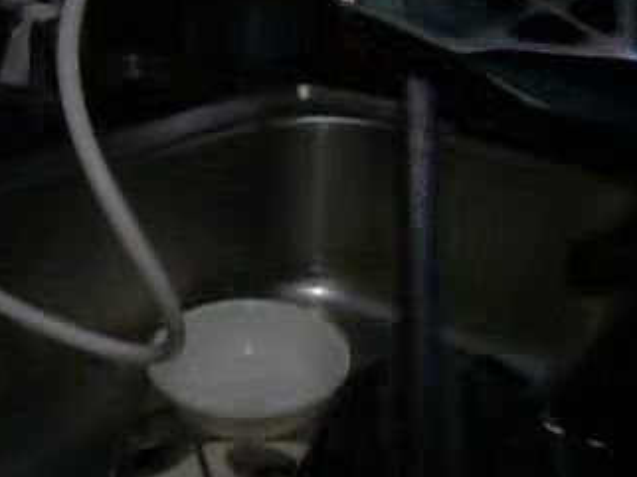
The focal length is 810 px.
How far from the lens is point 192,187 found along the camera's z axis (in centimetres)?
60.0

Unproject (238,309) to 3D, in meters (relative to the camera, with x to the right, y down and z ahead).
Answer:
(-0.061, 0.055, 0.629)

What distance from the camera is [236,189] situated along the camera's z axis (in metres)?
0.63

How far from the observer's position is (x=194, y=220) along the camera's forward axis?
0.61 m

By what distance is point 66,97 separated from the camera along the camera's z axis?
1.311 ft

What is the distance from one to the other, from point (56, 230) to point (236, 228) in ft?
0.54

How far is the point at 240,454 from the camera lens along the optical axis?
0.55 meters

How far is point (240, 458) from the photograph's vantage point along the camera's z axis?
549 millimetres

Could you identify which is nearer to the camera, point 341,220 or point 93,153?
point 93,153

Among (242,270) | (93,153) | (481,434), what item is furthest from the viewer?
(242,270)

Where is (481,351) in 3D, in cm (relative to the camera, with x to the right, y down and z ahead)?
(13.7, 9.4, 66.5)

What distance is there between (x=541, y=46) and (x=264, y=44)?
2.060 ft

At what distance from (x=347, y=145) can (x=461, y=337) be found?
188mm

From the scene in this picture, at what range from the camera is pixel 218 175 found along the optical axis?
61.6 cm

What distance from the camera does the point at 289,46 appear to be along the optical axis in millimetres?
730

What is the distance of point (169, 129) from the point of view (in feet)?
1.91

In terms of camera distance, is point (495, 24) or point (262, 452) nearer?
point (495, 24)

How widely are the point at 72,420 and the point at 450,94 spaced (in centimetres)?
48.8

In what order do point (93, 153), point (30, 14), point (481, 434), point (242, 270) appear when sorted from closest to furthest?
point (481, 434)
point (93, 153)
point (30, 14)
point (242, 270)

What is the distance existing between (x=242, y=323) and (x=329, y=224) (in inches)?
5.03

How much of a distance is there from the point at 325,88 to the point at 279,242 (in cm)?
14.4

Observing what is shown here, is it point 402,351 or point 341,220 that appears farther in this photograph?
point 341,220

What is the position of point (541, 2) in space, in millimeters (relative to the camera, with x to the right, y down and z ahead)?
(29, -31, 103)
